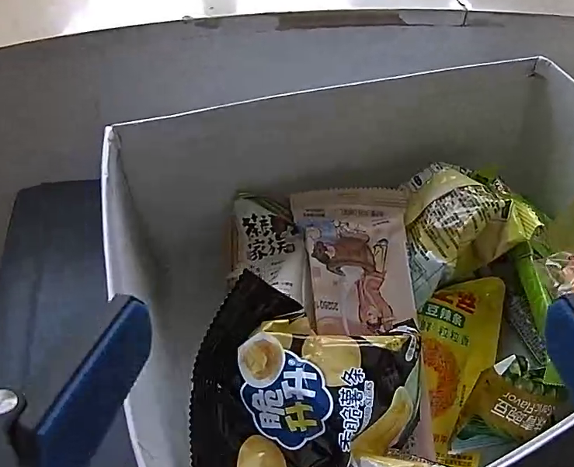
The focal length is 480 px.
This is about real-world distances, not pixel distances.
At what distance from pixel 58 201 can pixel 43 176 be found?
2.7 centimetres

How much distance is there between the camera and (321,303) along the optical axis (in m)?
0.244

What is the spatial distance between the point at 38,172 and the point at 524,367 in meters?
0.376

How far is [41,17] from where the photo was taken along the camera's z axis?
0.302 m

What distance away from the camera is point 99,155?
360 mm

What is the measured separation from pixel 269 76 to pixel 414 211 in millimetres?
143

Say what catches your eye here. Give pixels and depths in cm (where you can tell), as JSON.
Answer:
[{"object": "open white cardboard box", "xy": [144, 197], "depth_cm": 27.1}, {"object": "black crinkly chip bag", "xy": [299, 407]}]

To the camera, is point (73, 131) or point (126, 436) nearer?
point (126, 436)

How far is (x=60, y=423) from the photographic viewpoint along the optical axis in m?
0.073

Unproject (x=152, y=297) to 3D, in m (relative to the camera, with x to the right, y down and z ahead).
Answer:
(-0.078, 0.038, 0.267)

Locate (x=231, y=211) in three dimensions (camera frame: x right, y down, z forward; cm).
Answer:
(-3.5, -1.3, 29.8)

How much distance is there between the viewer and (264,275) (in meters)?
0.264

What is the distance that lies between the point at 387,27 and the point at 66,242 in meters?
0.287

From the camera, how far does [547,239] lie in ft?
0.882

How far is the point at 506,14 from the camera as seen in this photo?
1.026ft

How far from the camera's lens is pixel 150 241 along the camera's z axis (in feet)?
0.970

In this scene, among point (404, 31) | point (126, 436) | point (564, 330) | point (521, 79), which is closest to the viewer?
point (564, 330)

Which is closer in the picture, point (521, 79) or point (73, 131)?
point (521, 79)
